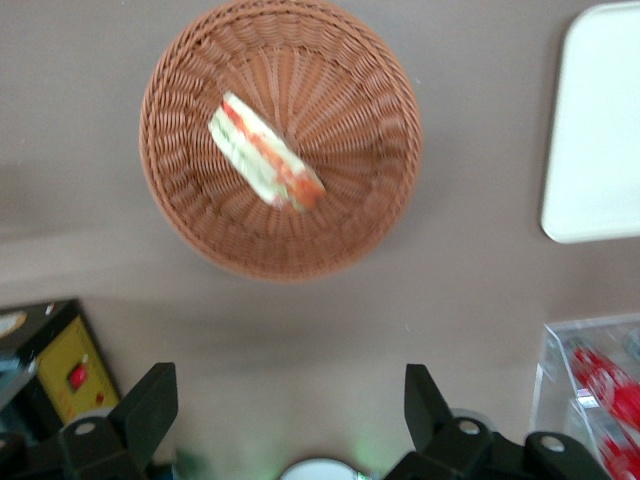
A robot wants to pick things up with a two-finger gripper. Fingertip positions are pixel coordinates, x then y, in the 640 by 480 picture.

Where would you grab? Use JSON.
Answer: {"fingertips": [[243, 189], [319, 164]]}

